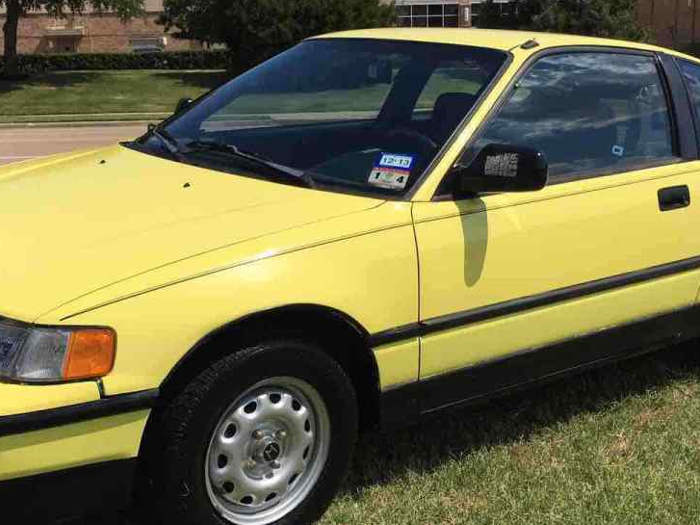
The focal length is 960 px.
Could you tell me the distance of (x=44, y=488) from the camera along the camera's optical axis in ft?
8.60

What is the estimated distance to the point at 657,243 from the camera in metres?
4.03

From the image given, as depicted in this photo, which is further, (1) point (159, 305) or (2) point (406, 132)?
(2) point (406, 132)

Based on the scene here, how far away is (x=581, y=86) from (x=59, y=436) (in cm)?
255

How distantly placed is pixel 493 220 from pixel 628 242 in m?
0.77

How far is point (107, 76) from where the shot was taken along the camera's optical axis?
34.2 meters

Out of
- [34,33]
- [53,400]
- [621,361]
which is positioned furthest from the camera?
[34,33]

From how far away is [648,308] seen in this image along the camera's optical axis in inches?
161

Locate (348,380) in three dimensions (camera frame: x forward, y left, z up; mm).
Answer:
(3151, 7, -388)

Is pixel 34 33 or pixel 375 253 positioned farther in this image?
pixel 34 33

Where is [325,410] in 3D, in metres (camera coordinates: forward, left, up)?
(3.16, 0.08, -0.49)

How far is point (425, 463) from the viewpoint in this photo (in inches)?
150

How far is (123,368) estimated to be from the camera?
8.70ft

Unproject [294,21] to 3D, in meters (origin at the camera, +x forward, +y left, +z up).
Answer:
(31.21, 1.81, 7.78)

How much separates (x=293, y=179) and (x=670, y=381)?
2.39 meters

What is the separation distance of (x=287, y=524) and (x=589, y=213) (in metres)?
1.66

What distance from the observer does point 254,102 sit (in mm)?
4201

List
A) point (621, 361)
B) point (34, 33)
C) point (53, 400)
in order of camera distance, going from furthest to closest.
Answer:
point (34, 33)
point (621, 361)
point (53, 400)

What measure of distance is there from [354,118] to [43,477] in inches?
78.1

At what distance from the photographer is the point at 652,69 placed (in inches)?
170

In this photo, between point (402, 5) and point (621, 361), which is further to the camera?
point (402, 5)

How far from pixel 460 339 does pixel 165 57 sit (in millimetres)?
41452

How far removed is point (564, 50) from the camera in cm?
398
